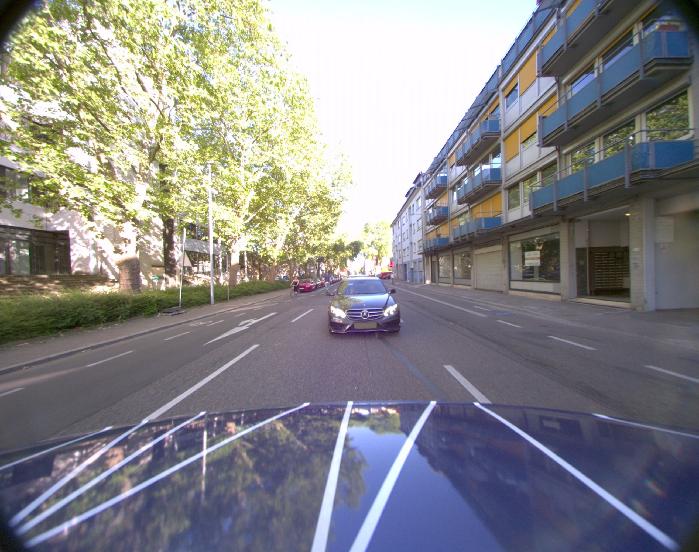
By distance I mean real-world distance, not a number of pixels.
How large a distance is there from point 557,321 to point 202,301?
16.6 metres

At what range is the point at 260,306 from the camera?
51.4 ft

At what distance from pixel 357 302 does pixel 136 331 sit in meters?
7.98

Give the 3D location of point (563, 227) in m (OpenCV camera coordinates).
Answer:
(8.67, -2.09, 10.02)

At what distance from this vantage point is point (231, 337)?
7337 millimetres

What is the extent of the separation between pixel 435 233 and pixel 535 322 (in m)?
19.8

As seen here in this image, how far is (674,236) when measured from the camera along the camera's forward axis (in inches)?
289

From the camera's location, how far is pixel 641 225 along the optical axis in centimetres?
729

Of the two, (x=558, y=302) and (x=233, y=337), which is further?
(x=558, y=302)

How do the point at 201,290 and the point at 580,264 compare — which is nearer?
the point at 580,264

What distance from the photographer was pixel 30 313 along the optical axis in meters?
7.30

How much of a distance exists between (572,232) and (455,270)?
39.7 ft

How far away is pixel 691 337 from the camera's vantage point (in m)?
5.44

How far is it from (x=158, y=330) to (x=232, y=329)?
2681mm

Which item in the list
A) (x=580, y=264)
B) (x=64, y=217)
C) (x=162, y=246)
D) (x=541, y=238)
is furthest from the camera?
(x=162, y=246)

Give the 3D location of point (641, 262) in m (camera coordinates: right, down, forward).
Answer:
(8.69, -0.48, 7.35)

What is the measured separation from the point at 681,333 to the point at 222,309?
17164 millimetres

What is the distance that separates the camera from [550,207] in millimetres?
8931

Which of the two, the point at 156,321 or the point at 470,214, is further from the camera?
the point at 470,214

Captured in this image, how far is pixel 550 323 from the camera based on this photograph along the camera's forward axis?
25.7 feet

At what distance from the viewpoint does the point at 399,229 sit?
156 ft

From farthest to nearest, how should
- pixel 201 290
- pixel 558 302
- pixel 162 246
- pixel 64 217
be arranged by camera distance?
pixel 162 246 → pixel 64 217 → pixel 201 290 → pixel 558 302

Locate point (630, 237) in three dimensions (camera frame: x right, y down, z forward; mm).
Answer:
(8608, -1267, 7562)
